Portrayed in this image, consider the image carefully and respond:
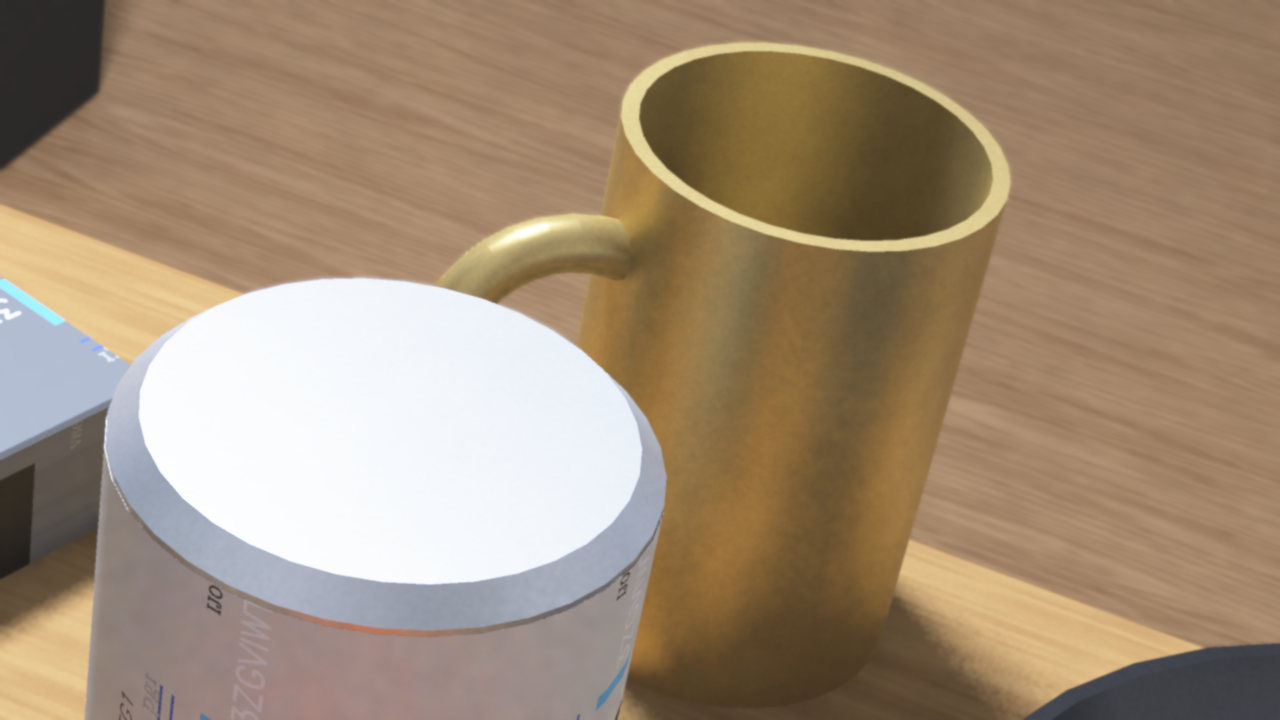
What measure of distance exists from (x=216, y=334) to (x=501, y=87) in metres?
2.014

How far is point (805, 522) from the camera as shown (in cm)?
47.1

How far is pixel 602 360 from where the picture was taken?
473 millimetres

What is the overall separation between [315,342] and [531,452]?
1.38 inches

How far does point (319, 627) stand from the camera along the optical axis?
335 millimetres

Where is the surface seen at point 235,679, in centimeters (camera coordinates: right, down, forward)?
(-5.0, 4.0, 34.3)

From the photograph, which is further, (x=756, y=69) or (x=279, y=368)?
(x=756, y=69)

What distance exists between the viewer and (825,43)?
253.9 centimetres

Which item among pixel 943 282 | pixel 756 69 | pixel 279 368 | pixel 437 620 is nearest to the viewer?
pixel 437 620

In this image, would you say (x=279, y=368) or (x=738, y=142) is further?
(x=738, y=142)

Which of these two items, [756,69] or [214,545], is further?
[756,69]

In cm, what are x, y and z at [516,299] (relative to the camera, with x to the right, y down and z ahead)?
(-9.4, -4.6, 210.8)

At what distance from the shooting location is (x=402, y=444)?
0.358 m

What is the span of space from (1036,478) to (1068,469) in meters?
0.031

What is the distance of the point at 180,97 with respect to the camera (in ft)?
7.440

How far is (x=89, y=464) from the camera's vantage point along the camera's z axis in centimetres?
49.2

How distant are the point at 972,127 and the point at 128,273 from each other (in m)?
0.190

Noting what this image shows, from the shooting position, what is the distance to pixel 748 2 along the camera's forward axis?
2.580 metres

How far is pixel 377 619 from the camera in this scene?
334mm

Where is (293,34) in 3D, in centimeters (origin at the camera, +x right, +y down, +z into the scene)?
(-29.9, -28.1, 238.5)

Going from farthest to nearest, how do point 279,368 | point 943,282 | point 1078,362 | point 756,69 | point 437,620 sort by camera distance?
point 1078,362, point 756,69, point 943,282, point 279,368, point 437,620

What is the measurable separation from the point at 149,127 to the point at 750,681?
179.6 cm

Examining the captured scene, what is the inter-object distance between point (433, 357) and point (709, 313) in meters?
0.085
